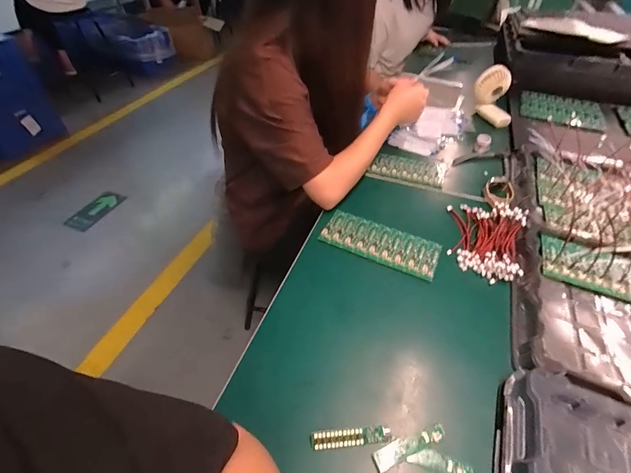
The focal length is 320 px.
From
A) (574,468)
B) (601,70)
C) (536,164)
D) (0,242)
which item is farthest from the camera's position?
(0,242)

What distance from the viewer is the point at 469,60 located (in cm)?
117.6

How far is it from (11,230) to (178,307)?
120.7 cm

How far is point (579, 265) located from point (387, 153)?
0.426 m

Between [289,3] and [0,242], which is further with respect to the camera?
[0,242]

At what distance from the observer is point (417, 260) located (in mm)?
520

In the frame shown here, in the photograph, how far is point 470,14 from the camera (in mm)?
1596

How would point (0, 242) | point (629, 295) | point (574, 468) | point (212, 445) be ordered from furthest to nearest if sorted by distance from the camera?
1. point (0, 242)
2. point (629, 295)
3. point (574, 468)
4. point (212, 445)

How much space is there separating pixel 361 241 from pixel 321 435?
0.984ft

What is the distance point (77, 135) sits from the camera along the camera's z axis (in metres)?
2.125

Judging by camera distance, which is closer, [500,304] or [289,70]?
[500,304]

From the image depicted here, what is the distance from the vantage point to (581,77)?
888 millimetres

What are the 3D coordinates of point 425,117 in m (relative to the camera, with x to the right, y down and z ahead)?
(0.292, -0.316, 0.845)

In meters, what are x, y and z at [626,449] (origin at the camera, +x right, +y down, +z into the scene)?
(0.310, 0.212, 0.317)

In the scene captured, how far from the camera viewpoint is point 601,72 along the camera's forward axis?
869 mm

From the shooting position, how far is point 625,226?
539mm

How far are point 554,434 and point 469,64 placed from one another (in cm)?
121.2

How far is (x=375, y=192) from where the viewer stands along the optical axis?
2.302 feet

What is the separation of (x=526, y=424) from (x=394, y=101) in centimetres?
52.5

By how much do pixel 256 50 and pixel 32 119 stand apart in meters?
2.043

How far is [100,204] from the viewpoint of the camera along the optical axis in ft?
5.415

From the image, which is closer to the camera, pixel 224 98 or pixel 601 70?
pixel 224 98

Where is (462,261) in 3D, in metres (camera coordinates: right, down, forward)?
(0.239, 0.041, 0.519)
